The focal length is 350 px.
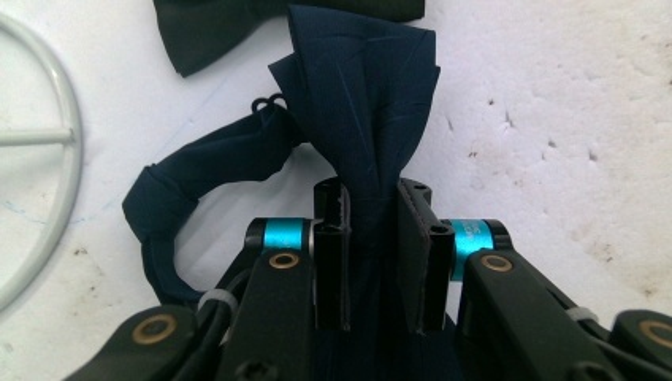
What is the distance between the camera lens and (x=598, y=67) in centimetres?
12.3

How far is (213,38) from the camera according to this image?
128 millimetres

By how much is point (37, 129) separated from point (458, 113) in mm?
155

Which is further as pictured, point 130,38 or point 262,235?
point 130,38

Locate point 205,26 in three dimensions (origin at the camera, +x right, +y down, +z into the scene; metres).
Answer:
(-0.049, -0.061, 0.127)

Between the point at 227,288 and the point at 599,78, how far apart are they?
0.141m

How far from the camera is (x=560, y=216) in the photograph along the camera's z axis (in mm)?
117

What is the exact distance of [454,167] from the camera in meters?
0.122

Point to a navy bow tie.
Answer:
(360, 103)

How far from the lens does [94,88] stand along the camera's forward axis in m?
0.136

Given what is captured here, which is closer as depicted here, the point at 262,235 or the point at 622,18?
the point at 262,235

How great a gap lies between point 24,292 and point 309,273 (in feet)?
0.422

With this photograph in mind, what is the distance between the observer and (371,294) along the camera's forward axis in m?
0.083

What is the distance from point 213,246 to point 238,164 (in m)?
0.048

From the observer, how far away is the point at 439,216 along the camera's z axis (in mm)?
120

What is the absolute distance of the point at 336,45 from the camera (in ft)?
0.260

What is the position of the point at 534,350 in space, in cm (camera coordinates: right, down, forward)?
(2.8, 2.2, 4.8)

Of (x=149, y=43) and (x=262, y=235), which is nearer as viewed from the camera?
(x=262, y=235)
